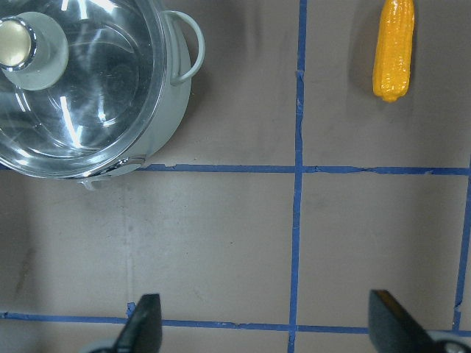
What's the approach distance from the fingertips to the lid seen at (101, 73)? About 262 mm.
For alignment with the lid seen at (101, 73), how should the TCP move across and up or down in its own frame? It's 174 mm to the left and 158 mm up.
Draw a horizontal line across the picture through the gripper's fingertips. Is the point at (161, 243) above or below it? The point at (161, 243) appears above the gripper's fingertips in the picture.
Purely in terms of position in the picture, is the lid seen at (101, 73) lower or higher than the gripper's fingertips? The lid seen at (101, 73) is higher in the picture.
